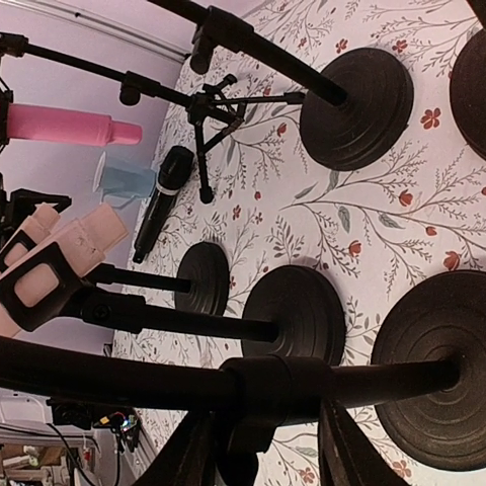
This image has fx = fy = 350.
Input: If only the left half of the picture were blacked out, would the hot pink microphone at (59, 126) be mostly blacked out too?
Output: Yes
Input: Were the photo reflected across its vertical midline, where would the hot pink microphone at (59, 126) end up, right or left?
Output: Right
